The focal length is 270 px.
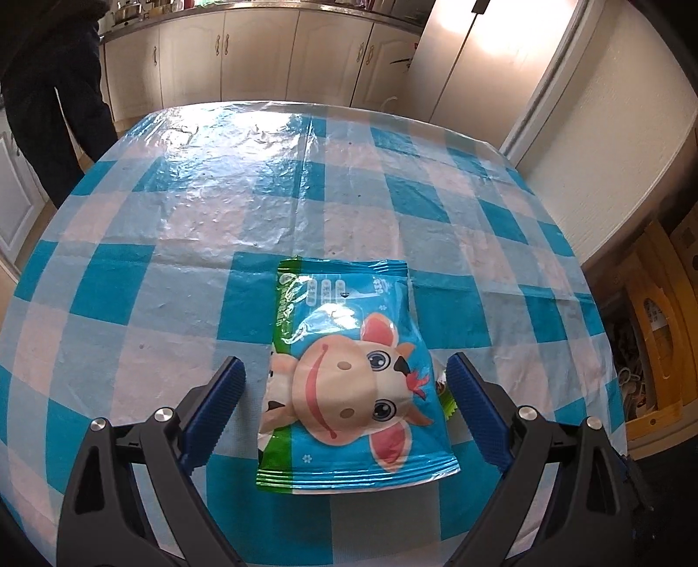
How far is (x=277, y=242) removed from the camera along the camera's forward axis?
16.1 cm

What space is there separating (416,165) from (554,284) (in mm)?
195

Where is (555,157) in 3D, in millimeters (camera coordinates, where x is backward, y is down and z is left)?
(-277, -195, -319)

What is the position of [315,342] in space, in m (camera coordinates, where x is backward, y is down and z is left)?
(-0.110, 0.024, 0.013)

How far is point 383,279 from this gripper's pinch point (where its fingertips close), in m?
0.044

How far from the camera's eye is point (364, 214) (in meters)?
0.193

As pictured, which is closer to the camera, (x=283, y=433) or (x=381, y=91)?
(x=283, y=433)

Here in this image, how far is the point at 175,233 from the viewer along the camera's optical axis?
0.484ft

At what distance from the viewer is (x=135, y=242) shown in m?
0.136

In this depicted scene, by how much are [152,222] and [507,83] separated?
74.7 cm

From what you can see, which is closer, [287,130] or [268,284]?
[268,284]

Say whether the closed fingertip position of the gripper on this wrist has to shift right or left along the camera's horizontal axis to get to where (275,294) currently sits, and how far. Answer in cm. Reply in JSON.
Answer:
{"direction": "left", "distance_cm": 3.8}

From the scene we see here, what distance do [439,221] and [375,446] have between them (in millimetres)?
183

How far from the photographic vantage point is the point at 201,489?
0.259 feet

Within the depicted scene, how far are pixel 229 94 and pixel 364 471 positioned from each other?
1.751 metres

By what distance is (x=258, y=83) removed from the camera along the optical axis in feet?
3.778

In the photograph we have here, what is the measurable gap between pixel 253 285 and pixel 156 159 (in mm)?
180

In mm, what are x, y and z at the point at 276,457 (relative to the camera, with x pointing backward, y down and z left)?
(-83, 65, 26)

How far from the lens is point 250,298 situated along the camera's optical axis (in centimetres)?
13.7

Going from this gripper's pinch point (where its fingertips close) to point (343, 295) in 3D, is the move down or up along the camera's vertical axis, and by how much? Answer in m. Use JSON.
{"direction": "up", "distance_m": 0.030}

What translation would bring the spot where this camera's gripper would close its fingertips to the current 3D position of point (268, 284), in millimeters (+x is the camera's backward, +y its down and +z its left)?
(-13, -35, 43)

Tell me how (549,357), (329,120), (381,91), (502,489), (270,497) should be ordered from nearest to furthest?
1. (502,489)
2. (270,497)
3. (549,357)
4. (329,120)
5. (381,91)

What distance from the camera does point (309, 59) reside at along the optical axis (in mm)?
1076

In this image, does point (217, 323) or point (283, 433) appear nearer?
point (283, 433)

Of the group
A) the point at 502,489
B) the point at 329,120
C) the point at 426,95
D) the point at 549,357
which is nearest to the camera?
the point at 502,489

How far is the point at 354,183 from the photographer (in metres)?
0.213

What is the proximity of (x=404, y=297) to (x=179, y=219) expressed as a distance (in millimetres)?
154
